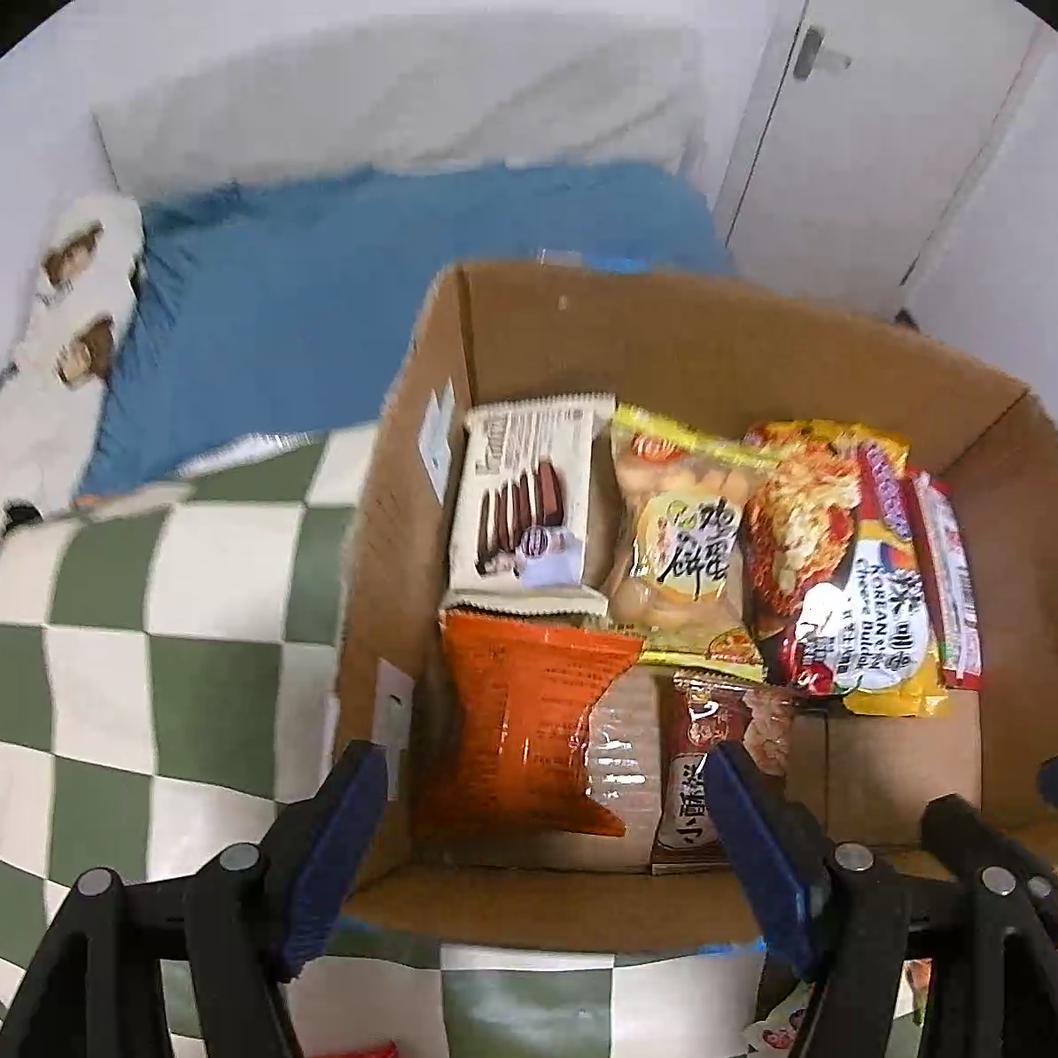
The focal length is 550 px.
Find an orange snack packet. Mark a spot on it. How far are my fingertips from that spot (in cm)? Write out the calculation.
Where the fingertips would meet: pixel (536, 742), depth ≈ 13.1 cm
Orange snack packet: pixel (531, 681), depth ≈ 20.4 cm
Forward = object depth − fingertip depth = 20.4 − 13.1 = 7.3 cm
Right of the fingertips ≈ -0.2 cm
Down from the fingertips ≈ -0.4 cm
Straight-line distance = √(forward² + right² + down²) = √(7.3² + (-0.2)² + (-0.4)²) = 7.3 cm
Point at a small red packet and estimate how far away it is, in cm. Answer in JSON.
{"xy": [929, 509], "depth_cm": 25.0}
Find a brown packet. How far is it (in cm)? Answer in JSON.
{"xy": [708, 710], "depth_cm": 21.6}
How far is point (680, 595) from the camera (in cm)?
22.5
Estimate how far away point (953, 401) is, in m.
0.219
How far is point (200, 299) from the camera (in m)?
0.750
